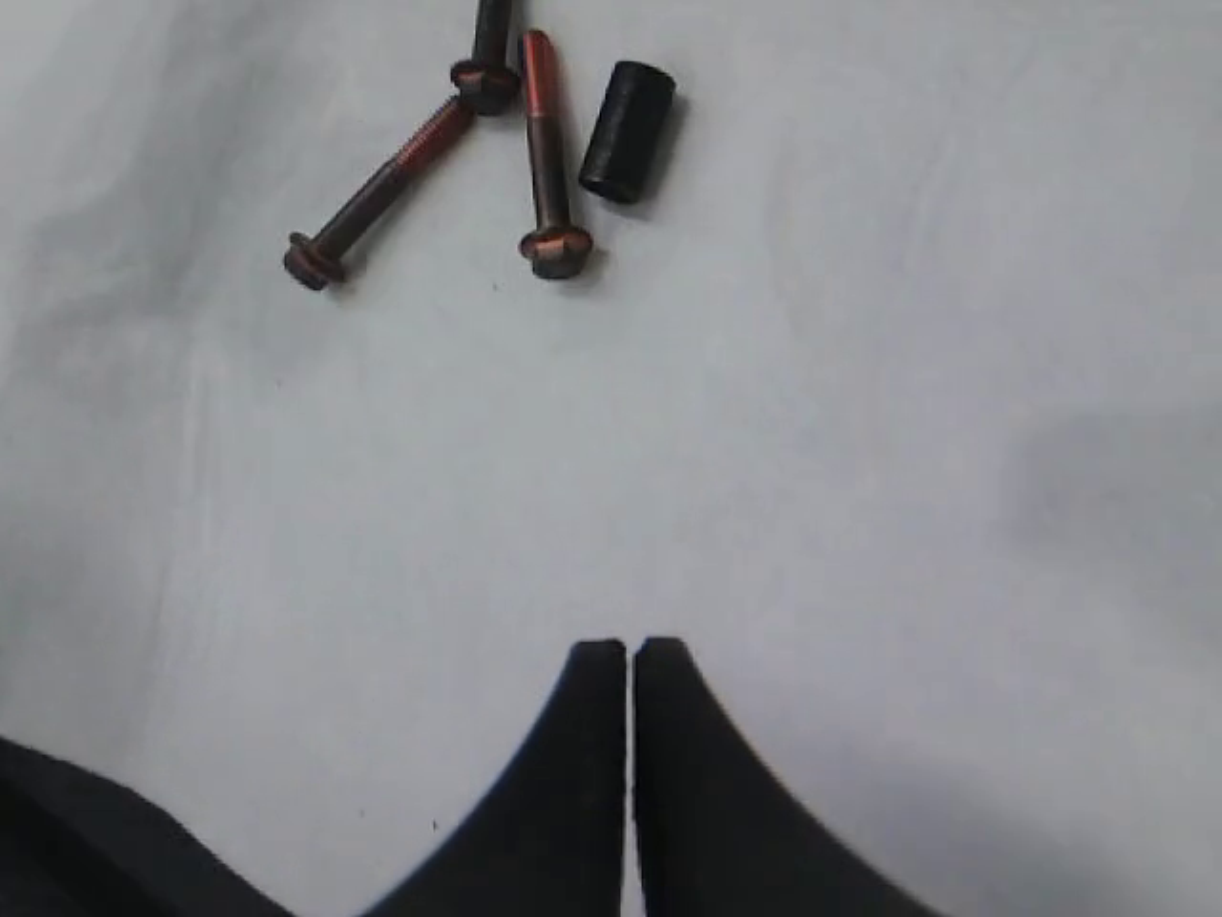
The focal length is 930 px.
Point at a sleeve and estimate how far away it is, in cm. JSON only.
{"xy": [631, 130], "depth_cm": 21.6}
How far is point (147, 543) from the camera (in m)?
0.28
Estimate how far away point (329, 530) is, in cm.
26.2
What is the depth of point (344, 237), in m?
0.25
